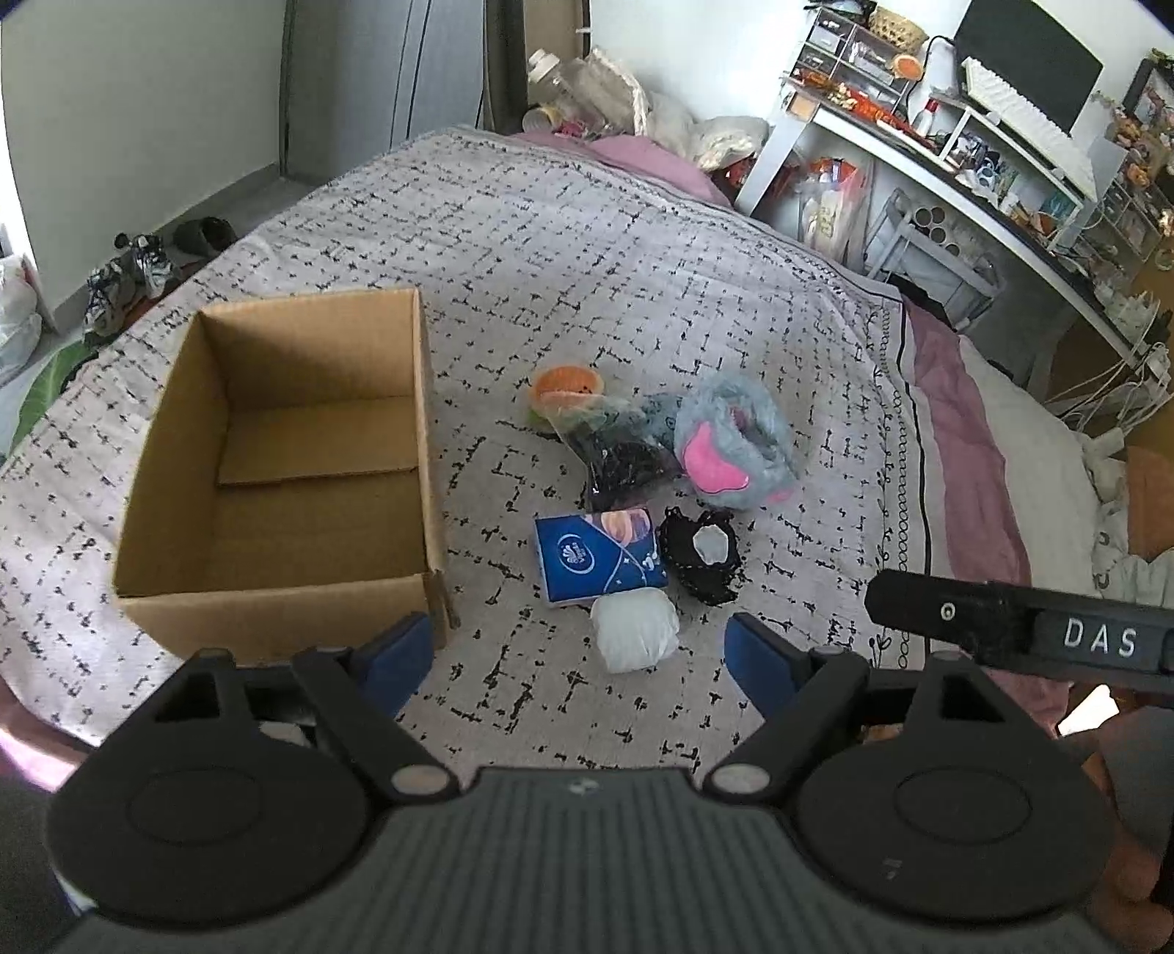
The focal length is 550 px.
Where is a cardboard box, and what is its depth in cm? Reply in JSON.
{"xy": [283, 525], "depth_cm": 29.9}
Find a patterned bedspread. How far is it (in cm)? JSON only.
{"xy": [532, 253], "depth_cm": 53.3}
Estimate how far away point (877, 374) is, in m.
0.560
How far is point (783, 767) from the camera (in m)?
0.061
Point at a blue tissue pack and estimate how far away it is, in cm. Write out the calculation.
Position in the image: (588, 555)
Edges: (538, 563), (657, 547)
Apparent span = √((657 - 538)² + (563 - 547)²) = 120 px
Real span ≈ 7.0 cm
Depth = focal length × real span / apparent span = 550 × 7.0 / 120 = 32.1 cm
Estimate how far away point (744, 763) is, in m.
0.063
